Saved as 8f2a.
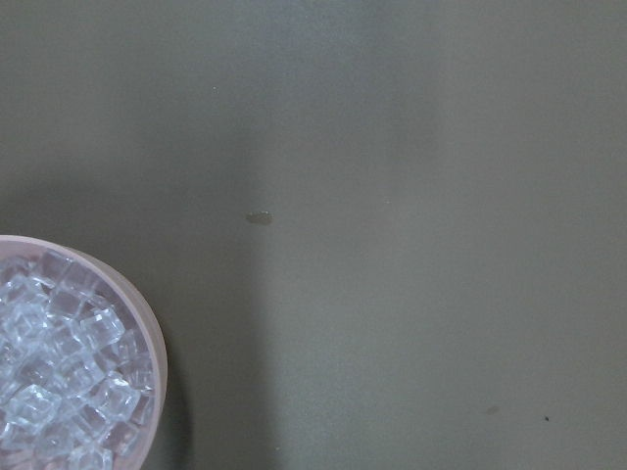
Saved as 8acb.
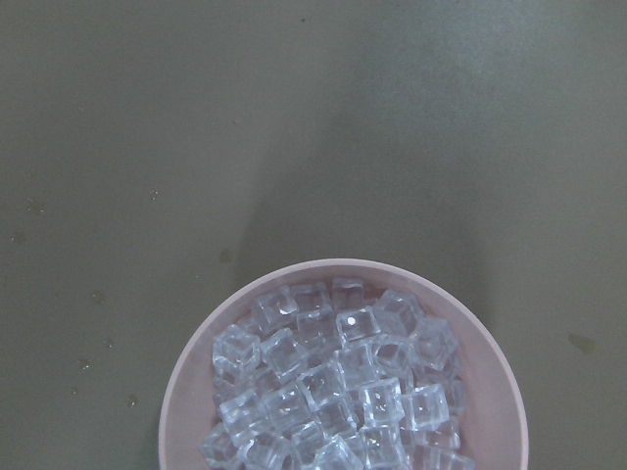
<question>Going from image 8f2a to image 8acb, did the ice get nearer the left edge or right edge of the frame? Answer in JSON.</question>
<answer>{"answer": "right edge"}</answer>
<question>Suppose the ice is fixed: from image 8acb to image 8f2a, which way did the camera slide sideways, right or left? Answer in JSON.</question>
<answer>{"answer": "right"}</answer>
